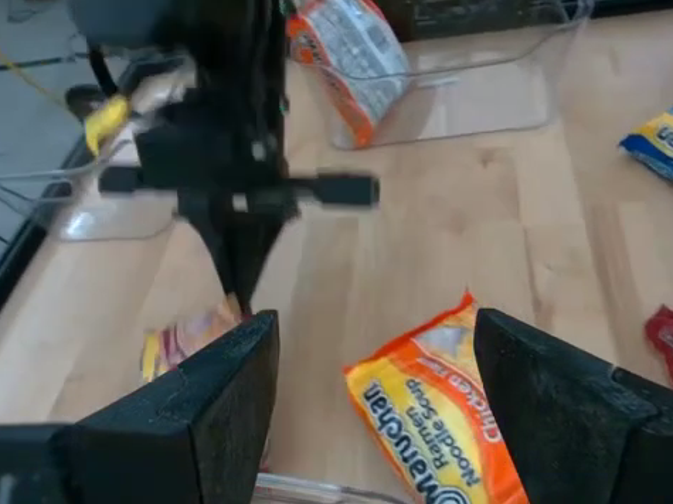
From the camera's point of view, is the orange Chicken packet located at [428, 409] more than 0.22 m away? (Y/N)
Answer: Y.
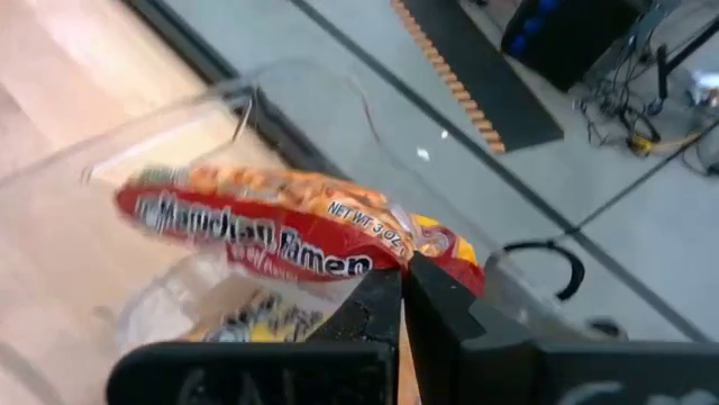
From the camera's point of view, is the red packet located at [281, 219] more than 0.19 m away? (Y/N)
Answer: N.
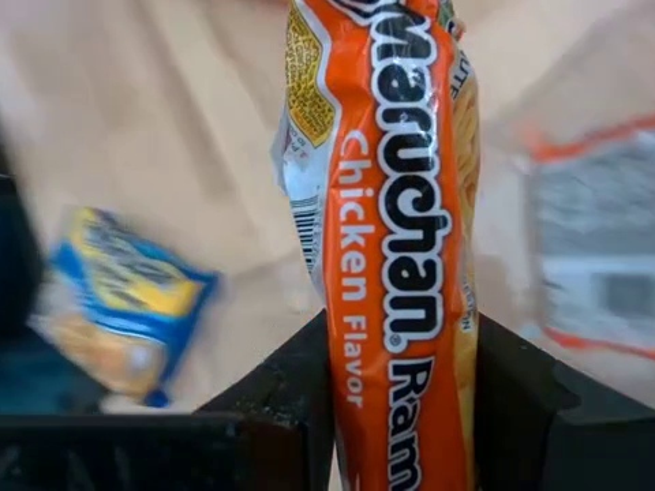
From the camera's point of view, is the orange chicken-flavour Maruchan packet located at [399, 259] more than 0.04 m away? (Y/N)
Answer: Y.
